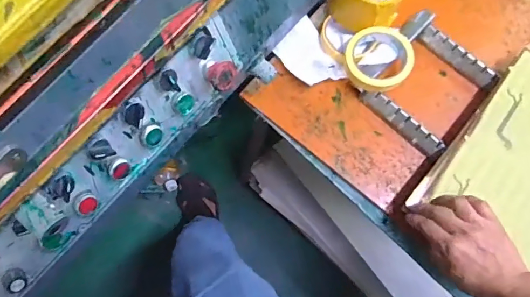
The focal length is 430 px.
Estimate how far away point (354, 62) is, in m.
0.646
